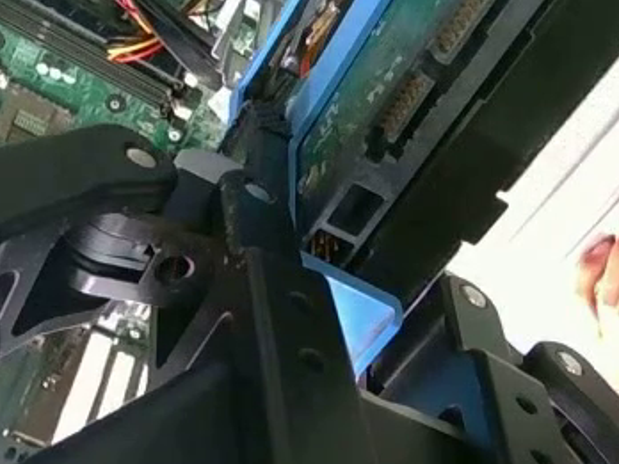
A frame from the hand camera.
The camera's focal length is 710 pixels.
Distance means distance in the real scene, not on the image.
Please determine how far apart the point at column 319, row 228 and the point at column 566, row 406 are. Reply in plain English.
Straight-line distance, the point at column 319, row 228 to the point at column 566, row 406: 49 mm.
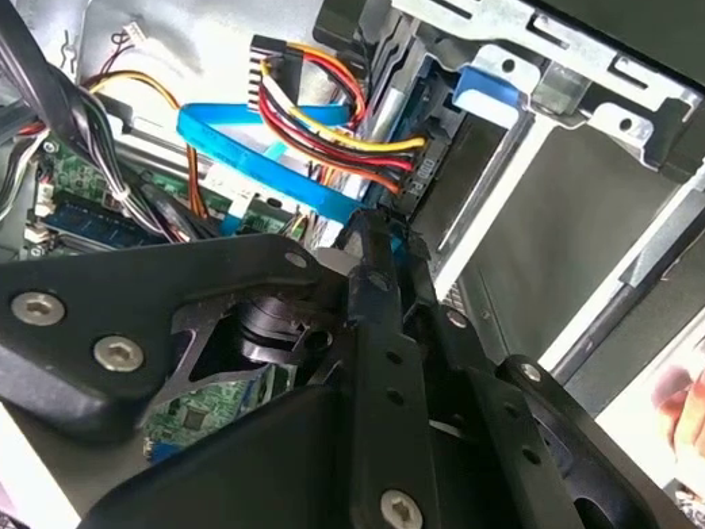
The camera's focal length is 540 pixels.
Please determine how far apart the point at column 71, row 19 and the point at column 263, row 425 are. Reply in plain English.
Straight-line distance, the point at column 71, row 19 to the point at column 263, row 425: 218 mm.
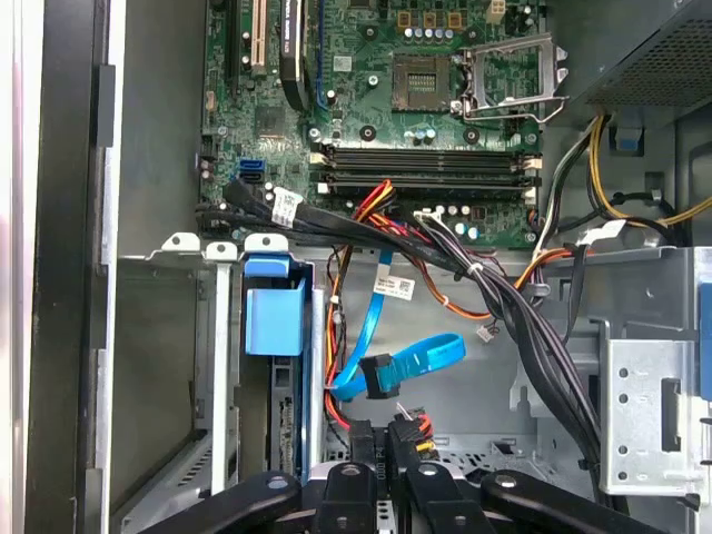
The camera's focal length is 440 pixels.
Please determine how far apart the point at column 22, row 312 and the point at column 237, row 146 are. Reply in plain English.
Straight-line distance, the point at column 22, row 312 to the point at column 237, row 146: 209 mm.
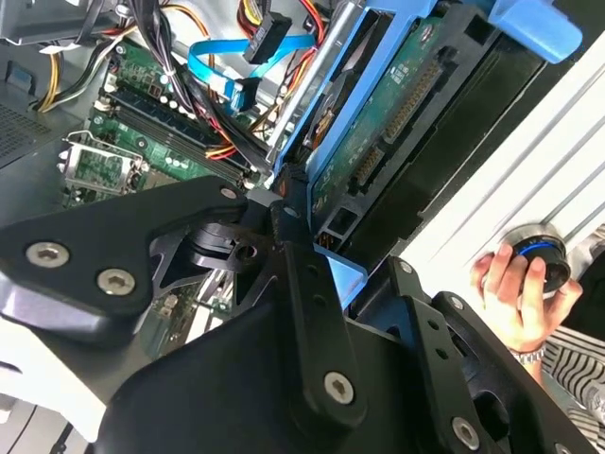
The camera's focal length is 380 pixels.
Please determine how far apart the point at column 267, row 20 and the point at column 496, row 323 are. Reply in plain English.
Straight-line distance, the point at column 267, row 20 to the point at column 496, row 323: 413 mm.
